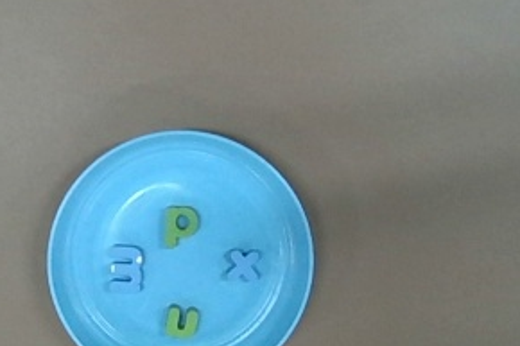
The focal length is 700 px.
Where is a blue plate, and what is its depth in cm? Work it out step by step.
Location: (182, 255)
Opposite edges: (49, 261), (312, 261)
Apparent span = 312 - 49 = 263 px
Physical span ≈ 20.0 cm
Distance = focal length * physical span / apparent span = 700 * 20.0 / 263 = 53.2 cm
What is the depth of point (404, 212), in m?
0.553
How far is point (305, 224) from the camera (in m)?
0.521
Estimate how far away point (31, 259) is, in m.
0.546
